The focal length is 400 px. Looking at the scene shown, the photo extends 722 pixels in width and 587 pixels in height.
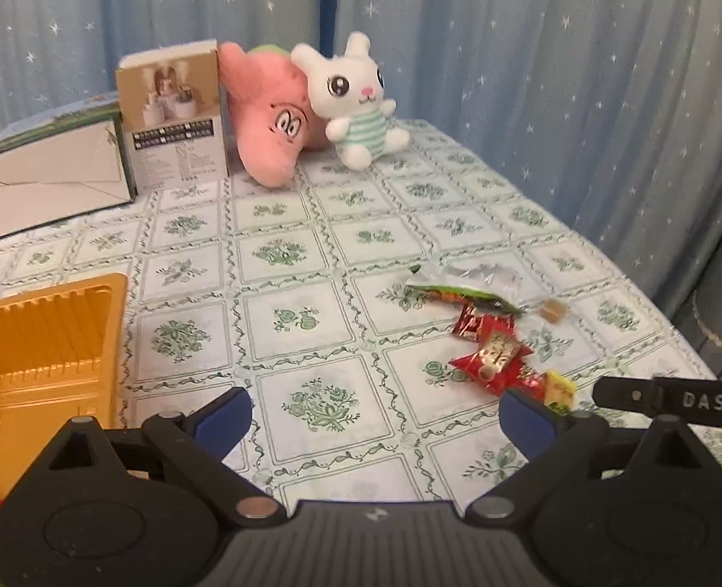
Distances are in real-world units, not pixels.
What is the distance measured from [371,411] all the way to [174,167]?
0.416 meters

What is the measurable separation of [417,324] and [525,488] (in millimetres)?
278

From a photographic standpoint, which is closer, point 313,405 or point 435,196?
point 313,405

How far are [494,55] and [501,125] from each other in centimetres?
16.4

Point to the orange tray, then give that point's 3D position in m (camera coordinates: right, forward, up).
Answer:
(35, 342), at (-0.279, 0.261, -0.041)

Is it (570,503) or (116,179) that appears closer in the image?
(570,503)

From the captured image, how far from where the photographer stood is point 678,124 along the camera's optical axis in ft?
2.434

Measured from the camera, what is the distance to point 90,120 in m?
0.389

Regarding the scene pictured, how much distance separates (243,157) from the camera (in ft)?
1.598

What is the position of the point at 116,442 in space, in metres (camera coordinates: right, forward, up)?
(-0.060, 0.081, -0.036)

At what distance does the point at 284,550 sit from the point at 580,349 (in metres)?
0.344

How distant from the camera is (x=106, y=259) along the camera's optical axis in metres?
0.382

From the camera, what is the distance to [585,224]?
1.028 m

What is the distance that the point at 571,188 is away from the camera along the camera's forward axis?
0.923 meters

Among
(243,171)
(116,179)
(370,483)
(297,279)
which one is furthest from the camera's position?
(243,171)

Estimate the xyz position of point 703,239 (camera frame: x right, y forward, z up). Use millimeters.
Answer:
(1044, 895, 167)

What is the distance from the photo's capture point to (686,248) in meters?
0.946

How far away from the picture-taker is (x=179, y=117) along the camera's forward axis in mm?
443
